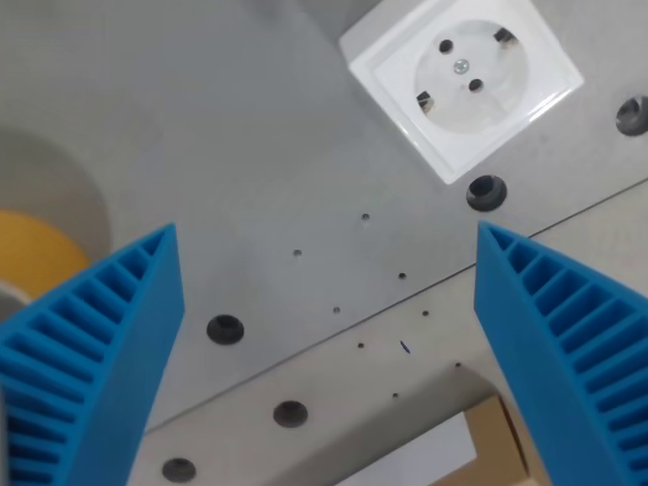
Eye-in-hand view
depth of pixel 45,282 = 30.8 cm.
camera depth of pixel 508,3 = 25.0 cm.
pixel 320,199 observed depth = 33.5 cm.
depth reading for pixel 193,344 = 36.9 cm.
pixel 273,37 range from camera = 30.2 cm.
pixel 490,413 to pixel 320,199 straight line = 14.0 cm.
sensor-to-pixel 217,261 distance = 34.8 cm.
